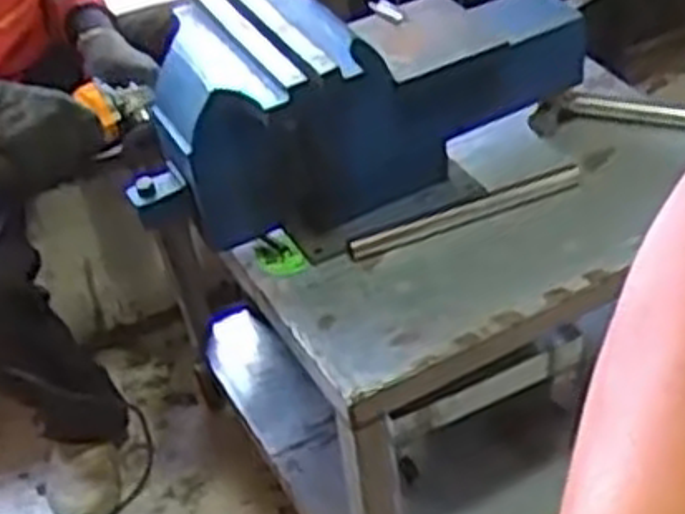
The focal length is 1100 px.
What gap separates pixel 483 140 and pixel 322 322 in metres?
0.321

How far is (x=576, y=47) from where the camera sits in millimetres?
1356

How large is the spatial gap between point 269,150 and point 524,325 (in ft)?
1.086

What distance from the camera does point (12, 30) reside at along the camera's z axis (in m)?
1.549

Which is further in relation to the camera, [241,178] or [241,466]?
[241,466]

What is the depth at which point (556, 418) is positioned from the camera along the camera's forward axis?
4.981ft

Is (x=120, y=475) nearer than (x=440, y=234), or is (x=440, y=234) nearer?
(x=440, y=234)

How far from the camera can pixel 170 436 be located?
6.002 ft

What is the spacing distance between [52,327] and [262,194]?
519 millimetres

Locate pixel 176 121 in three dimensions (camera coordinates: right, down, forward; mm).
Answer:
(-174, -142, 1169)

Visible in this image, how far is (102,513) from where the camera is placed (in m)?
1.715

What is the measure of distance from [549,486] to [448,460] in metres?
0.144

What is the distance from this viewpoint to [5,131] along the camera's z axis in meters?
1.319

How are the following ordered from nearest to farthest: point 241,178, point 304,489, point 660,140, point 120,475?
point 241,178, point 660,140, point 304,489, point 120,475

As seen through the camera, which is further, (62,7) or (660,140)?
(62,7)

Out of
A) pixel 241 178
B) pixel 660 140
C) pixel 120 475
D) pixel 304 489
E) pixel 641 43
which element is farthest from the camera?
pixel 641 43

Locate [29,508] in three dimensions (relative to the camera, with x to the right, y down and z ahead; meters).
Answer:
(-0.485, 0.390, 1.749)

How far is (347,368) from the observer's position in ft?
3.722

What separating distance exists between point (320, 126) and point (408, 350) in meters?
0.253

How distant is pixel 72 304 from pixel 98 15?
1.767 feet

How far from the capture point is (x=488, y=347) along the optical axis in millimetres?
1171

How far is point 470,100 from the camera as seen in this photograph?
50.33 inches

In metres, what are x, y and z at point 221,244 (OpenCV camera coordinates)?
(-0.138, -0.014, 1.268)
